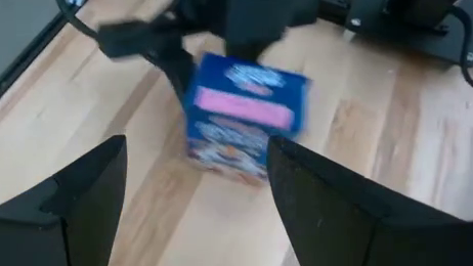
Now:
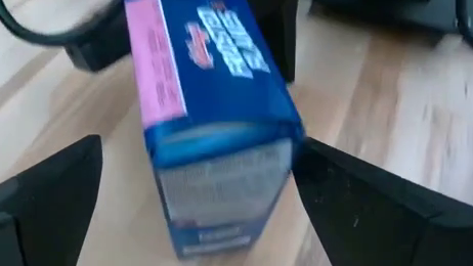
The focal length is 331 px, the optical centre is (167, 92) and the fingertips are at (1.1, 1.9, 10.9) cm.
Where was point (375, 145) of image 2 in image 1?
[404, 146]
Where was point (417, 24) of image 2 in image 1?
[433, 55]
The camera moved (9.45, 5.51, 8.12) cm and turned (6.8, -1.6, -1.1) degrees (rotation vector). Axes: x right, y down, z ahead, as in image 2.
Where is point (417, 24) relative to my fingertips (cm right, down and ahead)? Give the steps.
In image 1: (433, 55)
Lens distortion: small
Without the rotation = (433, 55) rotated by (-6.8, 1.6, 1.1) degrees = (447, 99)
Shift in y = 99 - 24 = 75 px
Pixels from centre = 99 - 92 = 7 px
Depth = (focal length * move down - pixels from centre * move ahead) / shift = (331 * 5.51 - 7 * 8.12) / 75 = (1823.81 - 56.84) / 75 = 1766.97 / 75 = 23.6 cm
Right of the camera: about 18.1 cm
Down from the camera: about -5.0 cm
From the fingertips = (right, down, depth) - fingertips = (18.1, -5.0, 23.6) - (1.1, 1.9, 10.9) = (17.0, -6.9, 12.7) cm
Between the fingers? no
